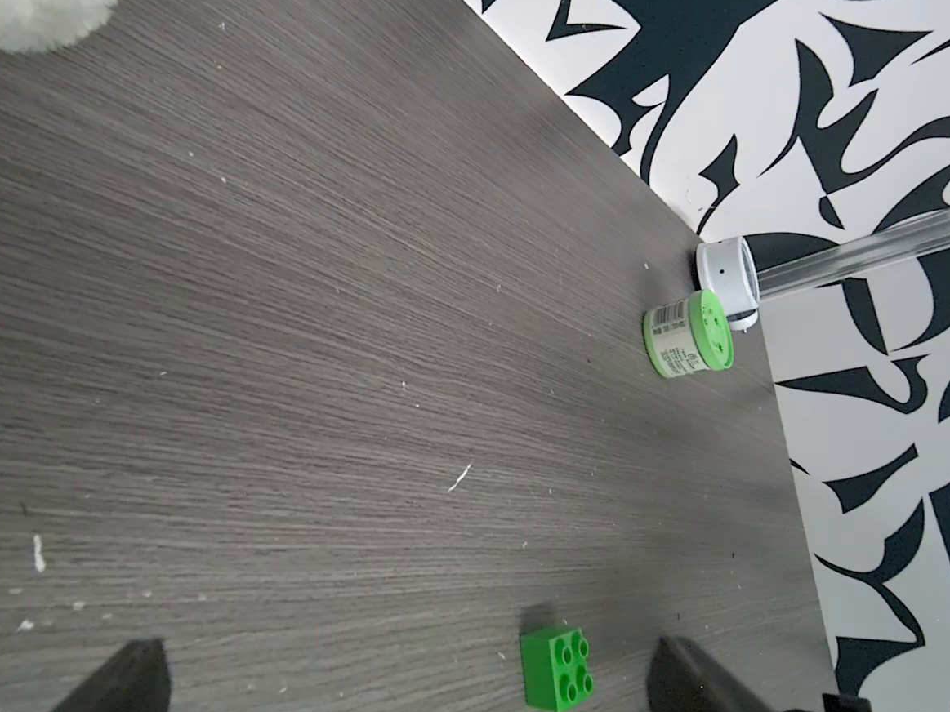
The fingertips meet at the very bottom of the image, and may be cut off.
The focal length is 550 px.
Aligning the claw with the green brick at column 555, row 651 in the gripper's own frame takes 8.0 centimeters right and 16.3 centimeters down.
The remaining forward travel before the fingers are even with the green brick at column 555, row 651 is 12.5 centimeters.
